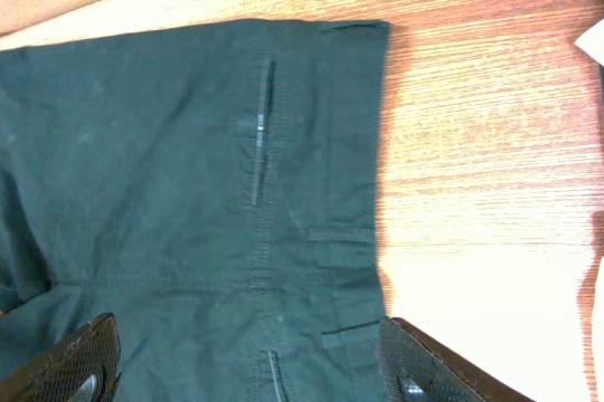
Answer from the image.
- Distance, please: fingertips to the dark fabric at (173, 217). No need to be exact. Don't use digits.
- Twenty-five centimetres
